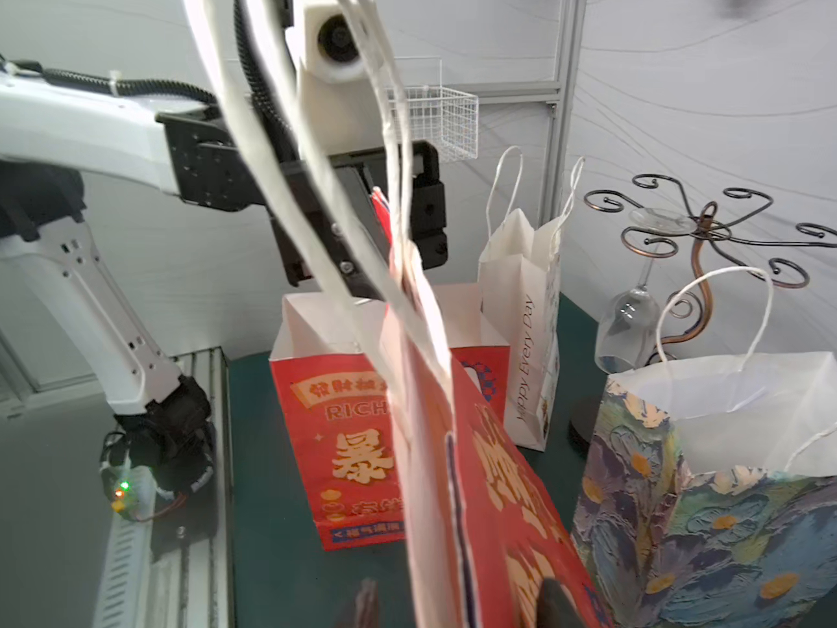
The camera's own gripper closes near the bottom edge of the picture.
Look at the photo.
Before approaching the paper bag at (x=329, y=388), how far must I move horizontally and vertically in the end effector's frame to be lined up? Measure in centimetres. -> 11.1 cm to the left / 10.9 cm down
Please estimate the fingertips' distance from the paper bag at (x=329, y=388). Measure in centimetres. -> 31.6 cm
